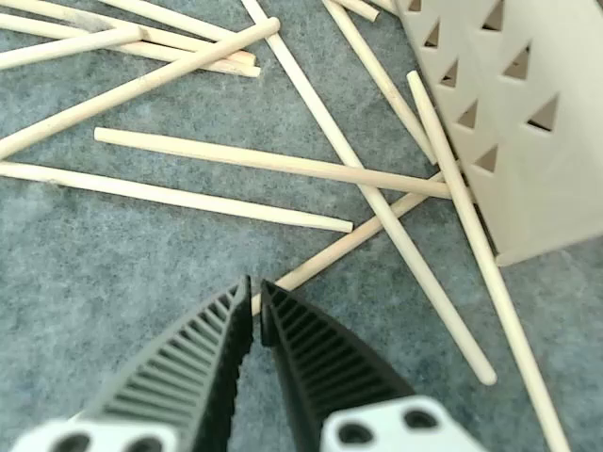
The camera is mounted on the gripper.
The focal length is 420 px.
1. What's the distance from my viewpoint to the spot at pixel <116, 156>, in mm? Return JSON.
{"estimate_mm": 169}
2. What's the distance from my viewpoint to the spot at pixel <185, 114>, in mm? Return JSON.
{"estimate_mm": 177}
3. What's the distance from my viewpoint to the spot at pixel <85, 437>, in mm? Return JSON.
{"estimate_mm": 71}
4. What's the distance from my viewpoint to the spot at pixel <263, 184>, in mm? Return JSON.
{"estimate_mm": 170}
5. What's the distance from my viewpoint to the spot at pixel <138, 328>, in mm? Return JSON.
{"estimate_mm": 152}
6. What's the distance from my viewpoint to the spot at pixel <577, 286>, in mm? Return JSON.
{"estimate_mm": 169}
